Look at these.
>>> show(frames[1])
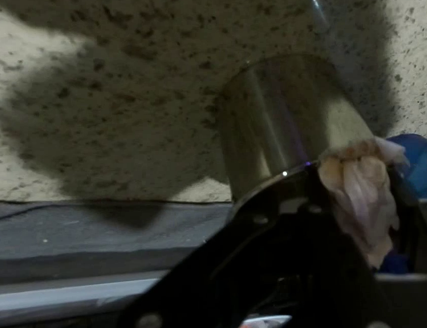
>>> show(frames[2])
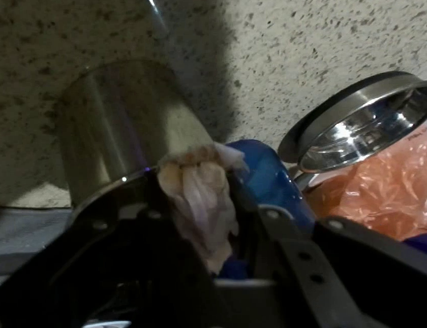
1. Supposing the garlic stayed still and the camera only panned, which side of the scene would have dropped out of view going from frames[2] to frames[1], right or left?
Right.
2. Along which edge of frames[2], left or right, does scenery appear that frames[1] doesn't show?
Right.
